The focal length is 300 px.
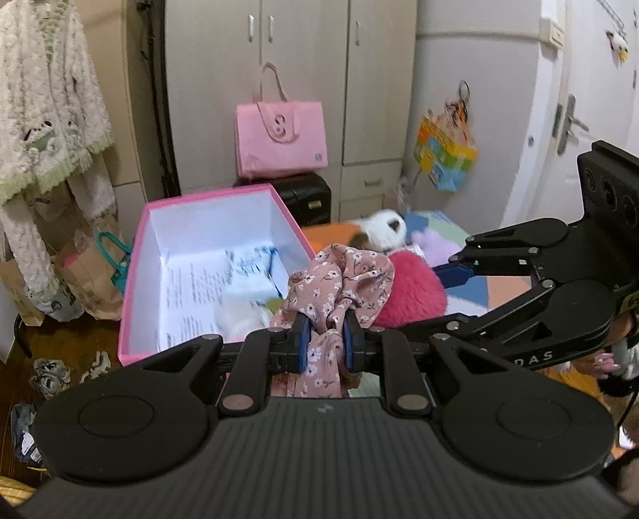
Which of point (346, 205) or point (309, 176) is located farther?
point (346, 205)

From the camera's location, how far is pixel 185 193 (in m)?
1.07

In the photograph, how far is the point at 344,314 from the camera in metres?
0.14

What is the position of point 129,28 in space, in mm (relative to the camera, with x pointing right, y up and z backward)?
(-747, 846, -724)

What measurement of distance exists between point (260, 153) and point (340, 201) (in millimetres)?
531

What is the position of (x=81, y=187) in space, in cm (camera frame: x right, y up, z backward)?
(-92.0, 22.5, -84.1)

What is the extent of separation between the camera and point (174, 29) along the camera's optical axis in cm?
71.3

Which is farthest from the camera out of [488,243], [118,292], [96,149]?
[118,292]

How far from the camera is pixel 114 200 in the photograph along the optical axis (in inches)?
40.31

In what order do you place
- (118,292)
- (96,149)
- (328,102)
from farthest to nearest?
1. (328,102)
2. (118,292)
3. (96,149)

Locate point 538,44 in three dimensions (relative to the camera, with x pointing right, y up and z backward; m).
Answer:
(0.653, 0.613, -0.560)

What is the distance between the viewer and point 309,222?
1.09 metres

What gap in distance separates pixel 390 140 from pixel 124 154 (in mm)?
1184

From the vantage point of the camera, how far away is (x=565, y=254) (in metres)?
0.15

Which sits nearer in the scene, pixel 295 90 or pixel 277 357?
pixel 277 357

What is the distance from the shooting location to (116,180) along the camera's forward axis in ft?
3.31

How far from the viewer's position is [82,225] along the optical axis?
0.93 m

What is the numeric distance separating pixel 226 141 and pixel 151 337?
910 millimetres

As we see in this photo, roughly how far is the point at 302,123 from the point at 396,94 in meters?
0.51

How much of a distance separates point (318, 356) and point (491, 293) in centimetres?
41.9

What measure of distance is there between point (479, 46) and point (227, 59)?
3.006 ft

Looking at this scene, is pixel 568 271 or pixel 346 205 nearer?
pixel 568 271

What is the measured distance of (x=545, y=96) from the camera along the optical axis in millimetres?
662
